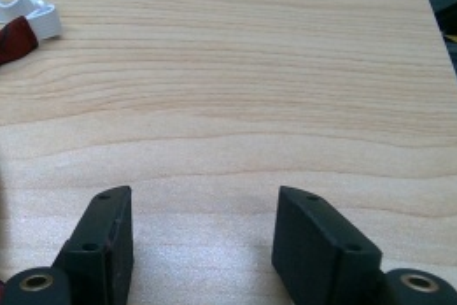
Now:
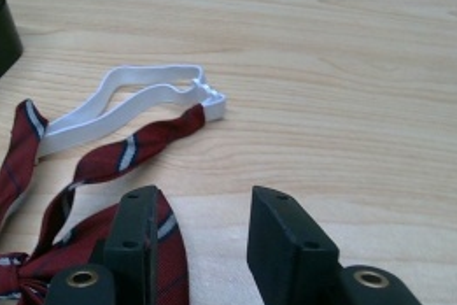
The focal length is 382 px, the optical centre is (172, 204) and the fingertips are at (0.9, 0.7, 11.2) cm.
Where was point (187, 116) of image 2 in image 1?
[7, 31]
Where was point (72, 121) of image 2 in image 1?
out of view
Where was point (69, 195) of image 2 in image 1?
out of view
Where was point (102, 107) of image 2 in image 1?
out of view
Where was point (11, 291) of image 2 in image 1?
out of view
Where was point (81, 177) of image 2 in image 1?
out of view
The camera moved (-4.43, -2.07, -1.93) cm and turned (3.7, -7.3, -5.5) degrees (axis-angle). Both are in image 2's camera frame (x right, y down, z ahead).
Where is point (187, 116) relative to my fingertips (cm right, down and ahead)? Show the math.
In image 1: (7, 31)
Lens distortion: small
Corrected for the turn = (7, 31) rotated by (-3.7, 7.3, 5.5) degrees = (80, 55)
Parallax in x = 80 - 187 = -107 px
Pixels from centre = 80 - 172 = -92 px
Depth = (focal length * move right - pixels from centre * move ahead) / parallax = (382 * (-4.43) - (-92) * (-1.93)) / (-107) = (-1692.26 - 177.56) / (-107) = -1869.82 / (-107) = 17.5 cm
Right of the camera = (x - centre x) * depth / focal length = (187 - 172) * 17.5 / 382 = 0.7 cm
Down from the camera = (y - centre y) * depth / focal length = (116 - 204) * 17.5 / 382 = -4.0 cm
From the fingertips = (right, down, depth) - fingertips = (0.7, -4.0, 17.5) - (0.9, 0.7, 11.2) = (-0.2, -4.7, 6.3) cm
Between the fingers? no
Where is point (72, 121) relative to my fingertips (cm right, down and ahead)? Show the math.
In image 1: out of view, so can't triangulate
Depth ≈ 18.0 cm
Right of the camera = (x - centre x) * depth / focal length = (72 - 172) * 18.0 / 382 = -4.7 cm
Down from the camera = (y - centre y) * depth / focal length = (121 - 204) * 18.0 / 382 = -3.9 cm
From the fingertips = (right, down, depth) - fingertips = (-4.7, -3.9, 18.0) - (0.9, 0.7, 11.2) = (-5.6, -4.6, 6.8) cm
Between the fingers? no
